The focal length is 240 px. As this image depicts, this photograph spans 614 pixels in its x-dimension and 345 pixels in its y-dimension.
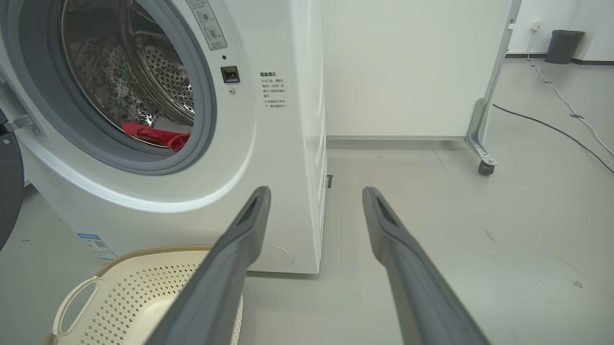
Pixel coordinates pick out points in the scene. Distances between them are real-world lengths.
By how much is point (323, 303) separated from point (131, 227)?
431mm

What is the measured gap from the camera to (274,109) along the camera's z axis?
305 millimetres

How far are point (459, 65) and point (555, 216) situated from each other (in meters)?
0.53

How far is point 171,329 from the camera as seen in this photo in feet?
0.16

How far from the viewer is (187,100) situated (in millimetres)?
699

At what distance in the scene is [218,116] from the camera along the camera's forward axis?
0.34m

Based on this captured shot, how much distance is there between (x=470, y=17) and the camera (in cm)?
67.8

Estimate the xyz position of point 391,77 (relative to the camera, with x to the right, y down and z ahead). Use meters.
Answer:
(0.294, -0.326, 0.815)

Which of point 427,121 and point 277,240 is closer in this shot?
point 277,240

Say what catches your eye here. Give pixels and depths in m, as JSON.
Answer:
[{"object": "dark bin", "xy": [566, 45], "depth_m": 1.993}]

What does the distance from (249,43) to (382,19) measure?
62.8 centimetres

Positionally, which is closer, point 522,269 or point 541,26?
point 522,269

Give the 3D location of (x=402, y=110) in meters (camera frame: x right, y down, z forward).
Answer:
(0.357, -0.227, 0.881)

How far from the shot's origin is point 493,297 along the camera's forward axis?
1.563 feet

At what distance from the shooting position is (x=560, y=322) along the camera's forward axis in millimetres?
420

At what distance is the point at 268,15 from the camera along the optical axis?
24.5cm

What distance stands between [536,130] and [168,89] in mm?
1525

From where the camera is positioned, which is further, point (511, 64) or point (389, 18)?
point (511, 64)
